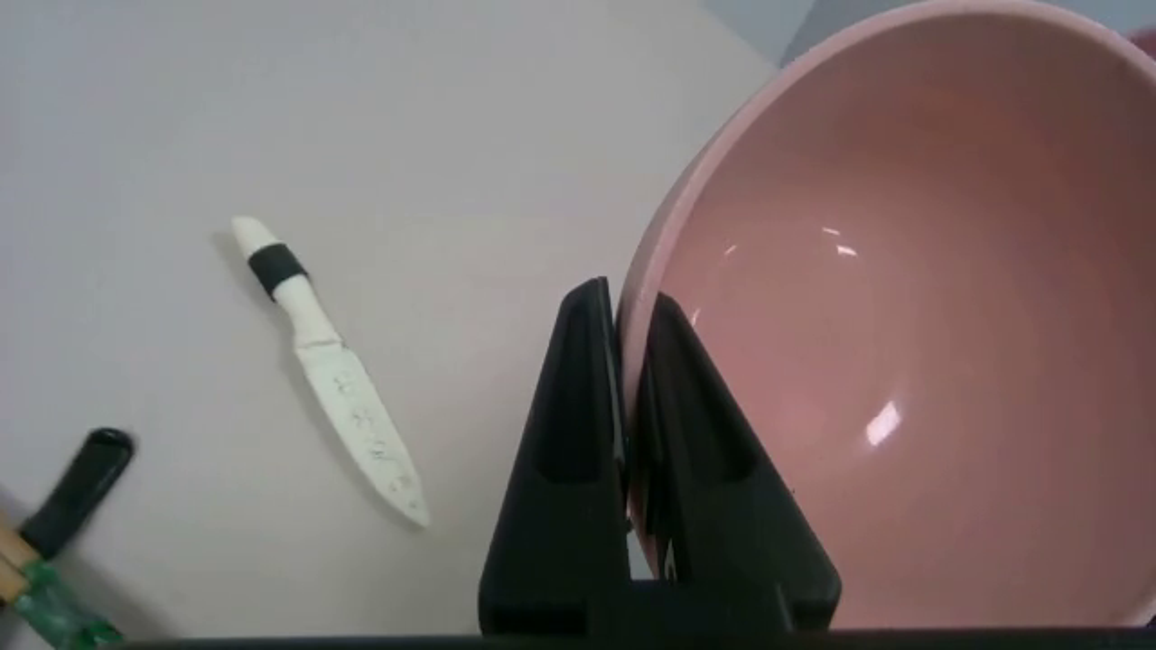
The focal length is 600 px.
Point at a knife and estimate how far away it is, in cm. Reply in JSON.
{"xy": [335, 390], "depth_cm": 29.8}
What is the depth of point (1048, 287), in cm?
15.5
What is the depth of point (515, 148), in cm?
49.3
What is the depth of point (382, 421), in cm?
29.7
